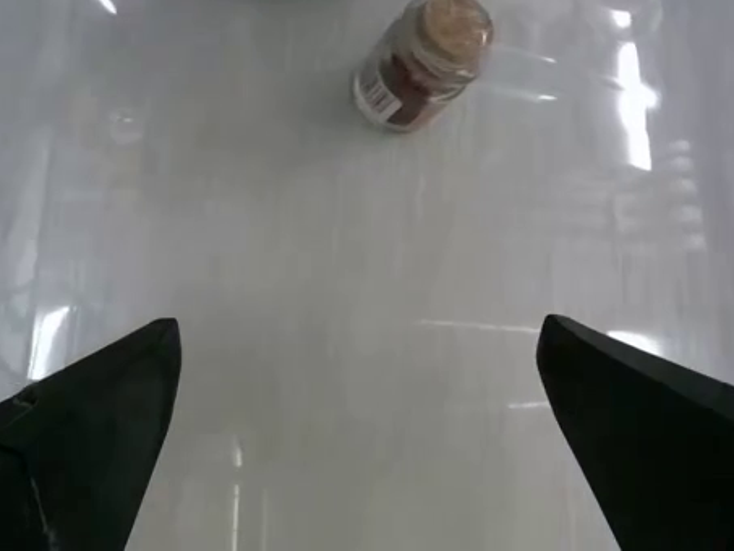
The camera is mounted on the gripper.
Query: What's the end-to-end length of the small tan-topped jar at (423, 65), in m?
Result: Looks like 0.06 m.
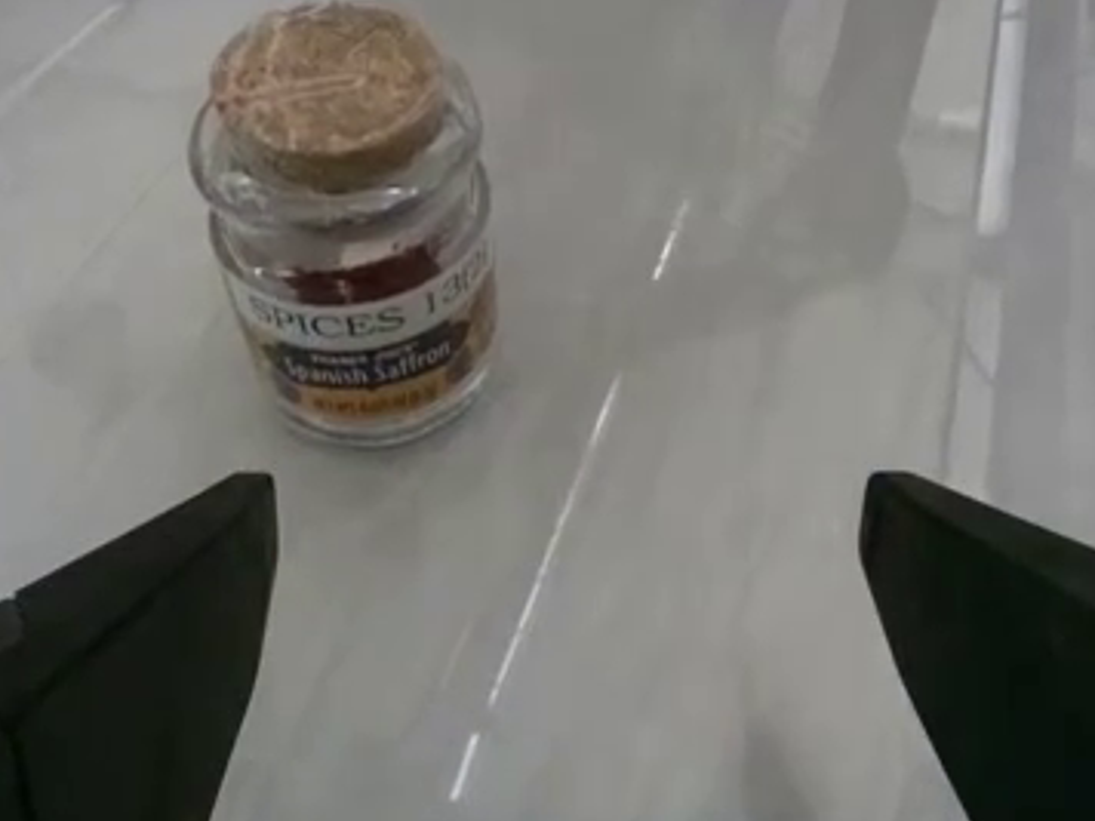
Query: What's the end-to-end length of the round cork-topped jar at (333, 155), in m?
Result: Looks like 0.07 m.
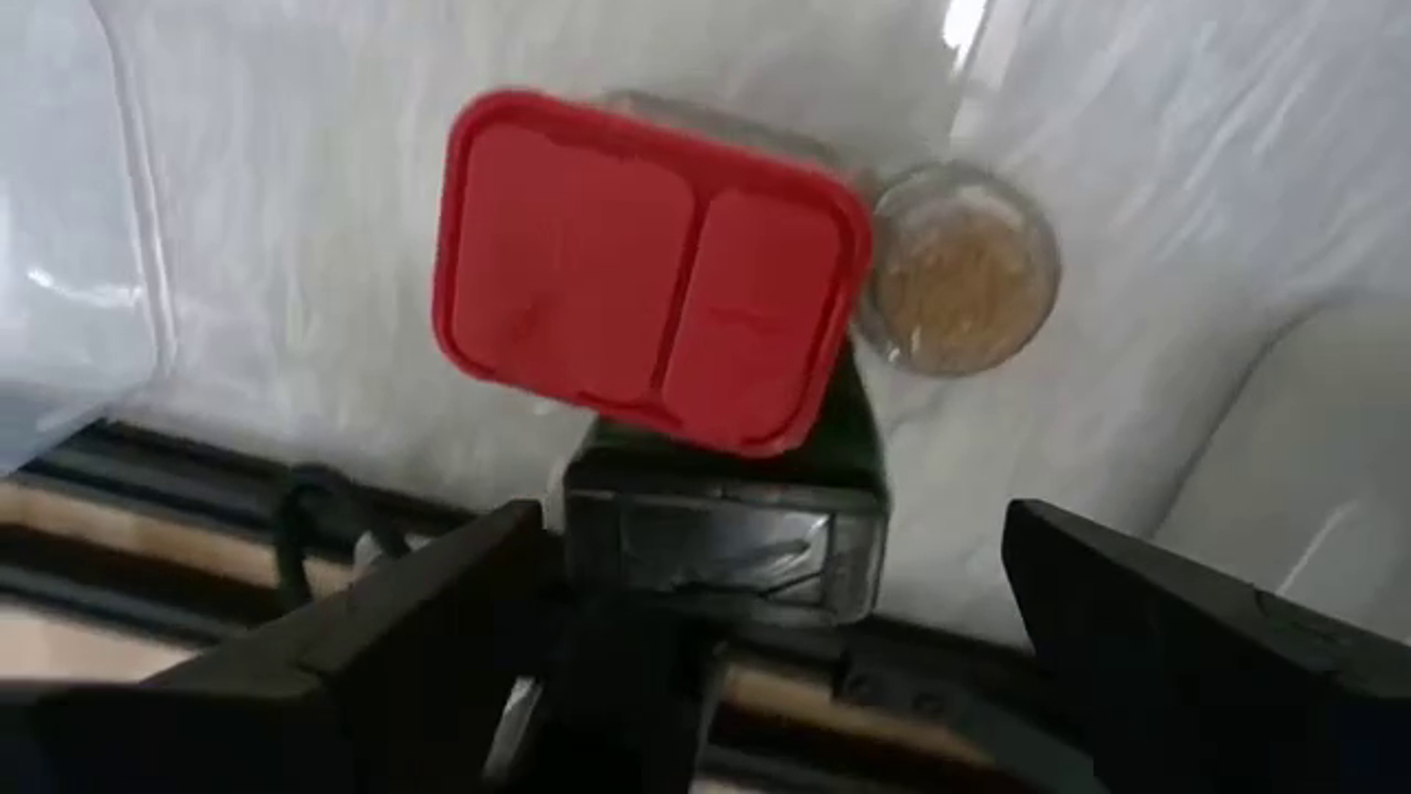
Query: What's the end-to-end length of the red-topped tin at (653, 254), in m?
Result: Looks like 0.06 m.
